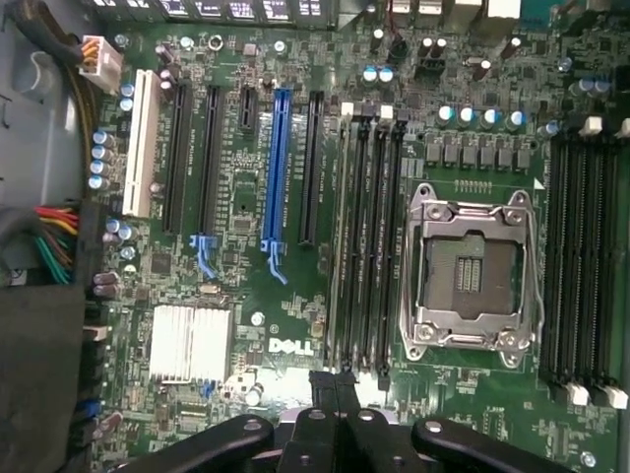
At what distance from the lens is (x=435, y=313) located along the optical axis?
0.728 feet

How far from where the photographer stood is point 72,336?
0.658 ft

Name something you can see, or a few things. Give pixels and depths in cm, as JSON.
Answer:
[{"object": "CPU socket", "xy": [472, 267], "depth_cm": 22.3}]

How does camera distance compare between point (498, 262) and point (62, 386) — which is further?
point (498, 262)

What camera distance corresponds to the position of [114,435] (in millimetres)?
231

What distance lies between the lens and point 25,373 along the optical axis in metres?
0.171

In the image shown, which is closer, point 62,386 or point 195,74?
point 62,386

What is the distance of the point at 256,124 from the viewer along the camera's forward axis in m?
0.235

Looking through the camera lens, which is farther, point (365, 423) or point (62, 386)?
point (62, 386)

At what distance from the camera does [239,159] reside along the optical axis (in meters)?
0.235

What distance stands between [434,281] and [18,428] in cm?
21.6

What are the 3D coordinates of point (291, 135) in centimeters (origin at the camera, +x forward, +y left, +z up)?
(23.4, 1.3, 6.4)

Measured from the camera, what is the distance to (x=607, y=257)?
0.220m

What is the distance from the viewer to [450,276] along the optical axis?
223 mm

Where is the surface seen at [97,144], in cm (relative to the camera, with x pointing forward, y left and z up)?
(23.5, 13.2, 5.9)

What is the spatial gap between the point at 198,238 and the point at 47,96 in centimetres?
11.0

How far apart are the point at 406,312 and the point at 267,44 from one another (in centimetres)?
18.2
